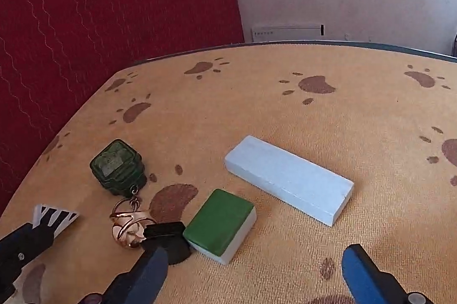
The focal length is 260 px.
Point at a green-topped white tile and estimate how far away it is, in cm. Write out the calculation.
Location: (222, 225)
Edge pixels: (202, 253), (238, 196)
Size in pixels = sqrt((238 - 202)**2 + (253 - 196)**2) = 67 px
Actual size ~ 4.1 cm
Depth = focal length * actual size / size in pixels = 260 * 4.1 / 67 = 15.9 cm
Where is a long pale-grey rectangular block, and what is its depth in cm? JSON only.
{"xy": [288, 180], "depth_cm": 16.8}
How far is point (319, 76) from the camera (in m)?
0.279
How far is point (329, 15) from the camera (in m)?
1.156
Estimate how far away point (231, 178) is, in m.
0.196
